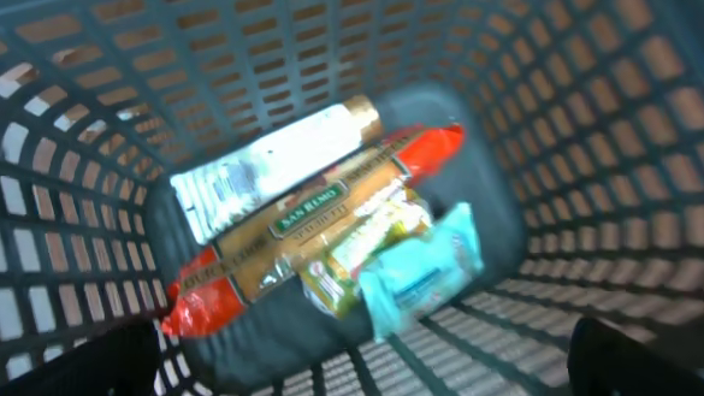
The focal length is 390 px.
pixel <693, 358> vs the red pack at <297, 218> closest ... pixel <693, 358>
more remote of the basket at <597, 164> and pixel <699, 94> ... the basket at <597, 164>
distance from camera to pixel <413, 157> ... 14.6 inches
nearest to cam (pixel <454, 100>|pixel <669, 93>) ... pixel <669, 93>
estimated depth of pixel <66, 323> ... 9.3 inches
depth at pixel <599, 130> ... 11.6 inches
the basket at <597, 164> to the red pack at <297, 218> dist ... 10.1 inches
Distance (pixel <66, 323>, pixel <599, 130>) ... 15.3 inches
